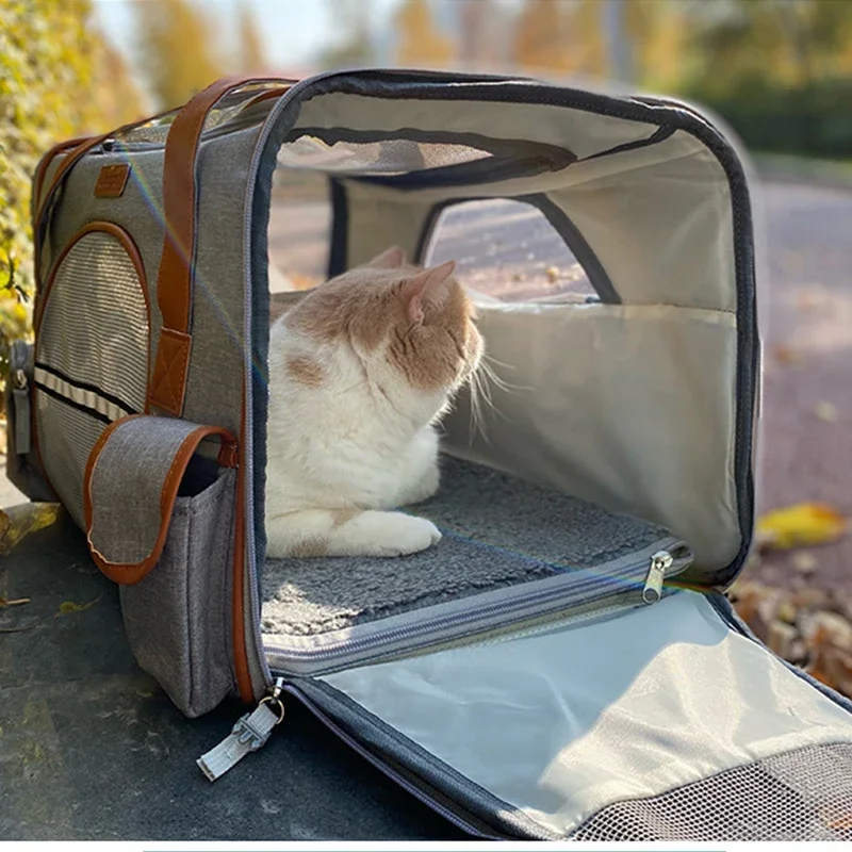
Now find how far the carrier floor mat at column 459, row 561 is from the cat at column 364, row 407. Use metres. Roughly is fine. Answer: 0.12 m
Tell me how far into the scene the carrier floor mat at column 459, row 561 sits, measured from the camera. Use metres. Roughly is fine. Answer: 0.89 m
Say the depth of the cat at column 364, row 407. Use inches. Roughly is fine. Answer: 36 in
